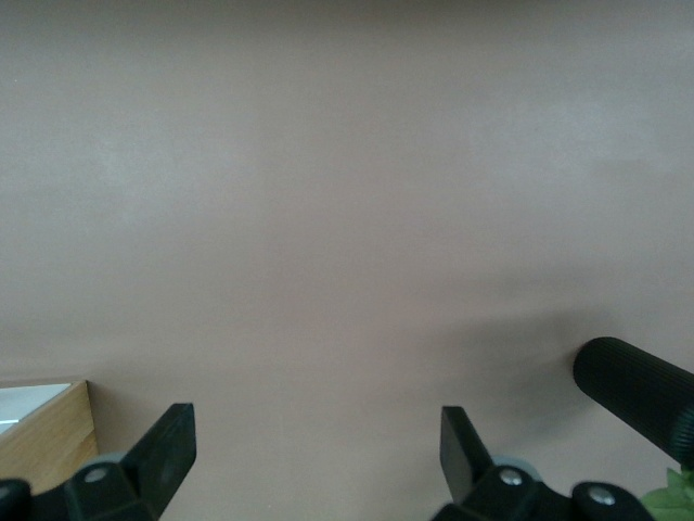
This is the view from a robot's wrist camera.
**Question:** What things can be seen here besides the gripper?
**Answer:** A wooden-sided object, a black ribbed cylinder and green leaves

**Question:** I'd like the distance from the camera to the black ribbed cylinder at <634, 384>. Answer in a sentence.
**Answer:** The photo places the black ribbed cylinder at <634, 384> at a depth of 50.2 cm.

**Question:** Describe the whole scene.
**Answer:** A mostly bare, pale surface fills the view, with two black gripper fingers reaching in from the bottom edge. A light wooden corner with a pale top or inside shows at the lower left. At the lower right, a black ribbed cylinder comes in from the edge, with some green leaves just below it.

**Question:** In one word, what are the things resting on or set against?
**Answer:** Surface

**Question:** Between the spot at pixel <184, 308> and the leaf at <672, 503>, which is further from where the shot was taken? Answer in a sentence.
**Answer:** Of the two, the leaf at <672, 503> and the spot at pixel <184, 308>, the farther is the spot at pixel <184, 308>.

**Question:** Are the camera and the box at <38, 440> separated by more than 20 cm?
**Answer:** Yep

